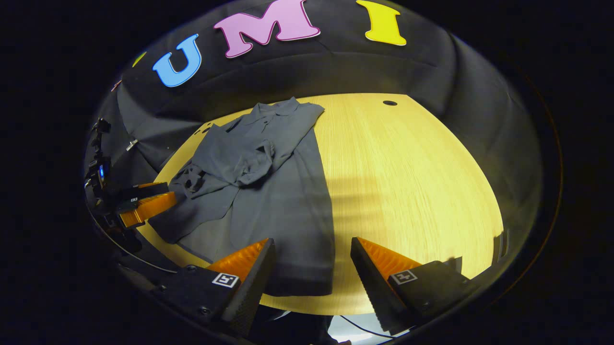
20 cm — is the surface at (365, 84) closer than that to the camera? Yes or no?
no

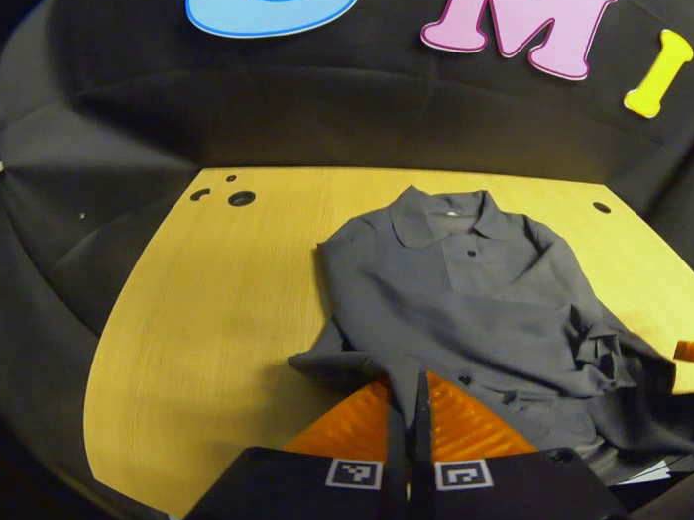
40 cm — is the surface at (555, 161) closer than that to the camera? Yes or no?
no

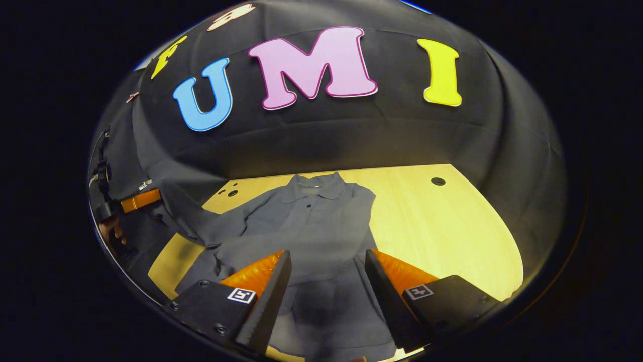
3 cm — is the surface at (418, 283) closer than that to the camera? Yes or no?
no

